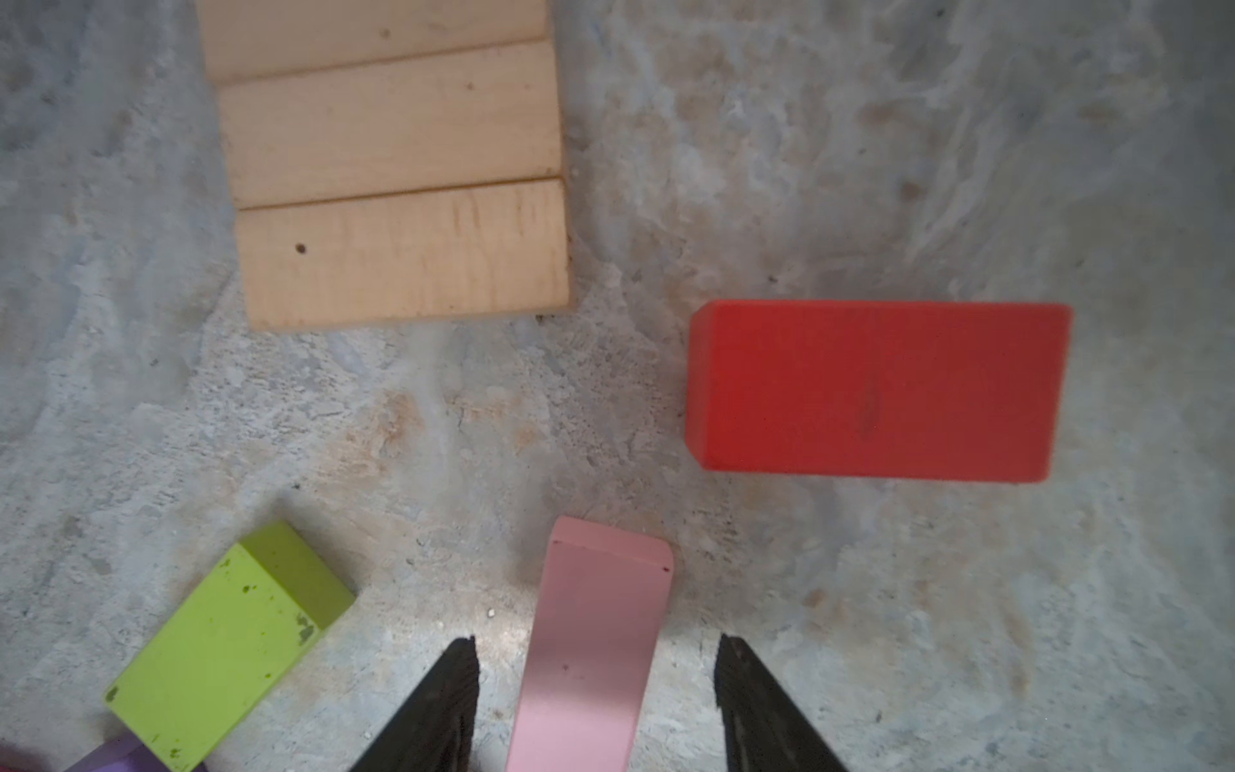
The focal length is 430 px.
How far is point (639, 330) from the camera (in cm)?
10.8
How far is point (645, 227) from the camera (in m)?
0.105
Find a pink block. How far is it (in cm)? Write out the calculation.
Location: (606, 577)
Opposite edges: (530, 643), (650, 668)
Size in pixels = √((650 − 530)² + (668 − 643)²) = 123 px
Physical size ≈ 2.9 cm
Distance from the camera = focal length × physical size / size in pixels = 430 × 2.9 / 123 = 10.1 cm
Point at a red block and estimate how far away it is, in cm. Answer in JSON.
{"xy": [855, 390], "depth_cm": 7.8}
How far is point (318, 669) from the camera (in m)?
0.126
